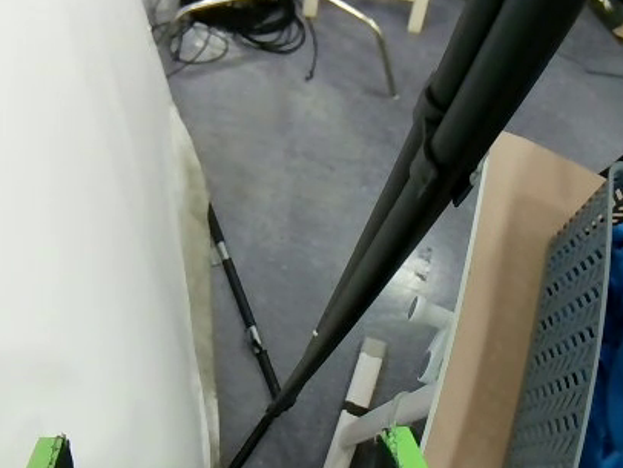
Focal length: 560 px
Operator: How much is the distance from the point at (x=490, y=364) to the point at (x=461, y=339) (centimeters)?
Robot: 3.6 centimeters
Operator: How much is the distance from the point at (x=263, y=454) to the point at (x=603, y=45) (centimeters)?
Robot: 207.1 centimeters
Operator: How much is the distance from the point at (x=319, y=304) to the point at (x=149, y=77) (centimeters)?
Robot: 68.9 centimeters
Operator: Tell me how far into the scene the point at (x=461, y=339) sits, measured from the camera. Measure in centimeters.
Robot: 48.1 centimeters
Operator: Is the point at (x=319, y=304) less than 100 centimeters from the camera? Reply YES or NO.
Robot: NO
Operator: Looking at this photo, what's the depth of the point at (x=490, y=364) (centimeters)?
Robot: 47.7 centimeters
